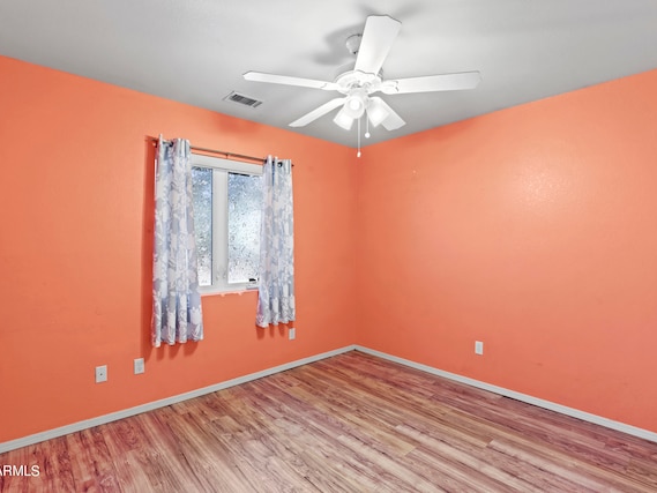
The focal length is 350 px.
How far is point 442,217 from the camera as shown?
351cm

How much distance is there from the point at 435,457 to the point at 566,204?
211 centimetres

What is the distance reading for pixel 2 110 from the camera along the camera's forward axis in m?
2.19

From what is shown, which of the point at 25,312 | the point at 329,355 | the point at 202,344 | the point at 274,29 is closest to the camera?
the point at 274,29

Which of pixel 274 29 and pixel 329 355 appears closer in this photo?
pixel 274 29

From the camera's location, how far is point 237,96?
2.78 meters

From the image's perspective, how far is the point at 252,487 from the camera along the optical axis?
1928 millimetres

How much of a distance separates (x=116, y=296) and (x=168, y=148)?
1226mm

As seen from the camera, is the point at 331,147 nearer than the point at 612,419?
No

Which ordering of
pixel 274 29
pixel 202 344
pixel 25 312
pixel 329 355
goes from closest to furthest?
pixel 274 29 < pixel 25 312 < pixel 202 344 < pixel 329 355

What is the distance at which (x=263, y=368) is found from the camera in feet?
11.5

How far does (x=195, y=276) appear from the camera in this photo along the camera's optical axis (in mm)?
2925

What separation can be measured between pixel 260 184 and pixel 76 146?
4.99 feet

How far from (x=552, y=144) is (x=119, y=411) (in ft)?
13.0

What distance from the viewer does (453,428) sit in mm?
2515

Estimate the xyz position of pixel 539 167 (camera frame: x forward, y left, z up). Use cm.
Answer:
(285, -174, 65)

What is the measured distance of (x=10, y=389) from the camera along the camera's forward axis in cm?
221

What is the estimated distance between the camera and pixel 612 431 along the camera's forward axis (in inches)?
97.7

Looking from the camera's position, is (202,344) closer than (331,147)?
Yes

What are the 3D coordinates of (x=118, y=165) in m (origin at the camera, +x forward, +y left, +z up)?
(2.63, 1.60, 0.61)

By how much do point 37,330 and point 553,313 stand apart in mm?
3790

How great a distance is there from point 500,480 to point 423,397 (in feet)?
3.49

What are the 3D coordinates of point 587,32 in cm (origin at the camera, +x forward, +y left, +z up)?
(194, -145, 120)
